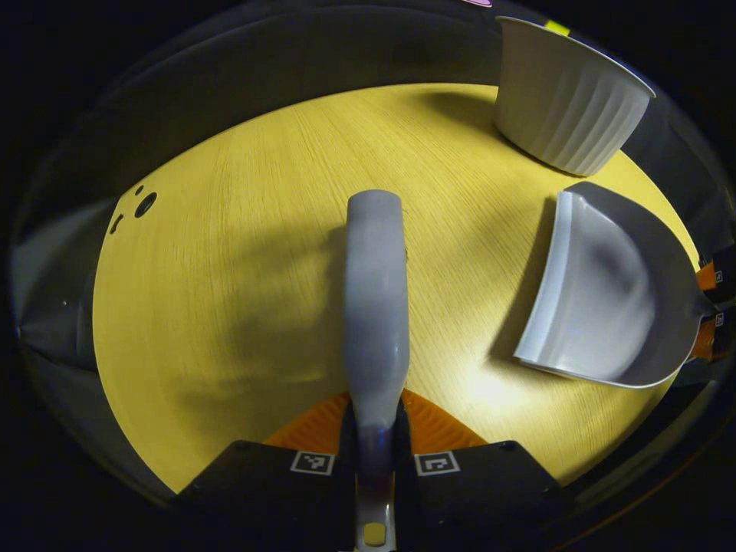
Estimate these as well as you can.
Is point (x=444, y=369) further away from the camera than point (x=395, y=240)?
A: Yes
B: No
A
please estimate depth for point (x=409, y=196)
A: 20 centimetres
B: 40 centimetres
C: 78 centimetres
A
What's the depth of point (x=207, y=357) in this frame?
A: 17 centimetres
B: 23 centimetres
A
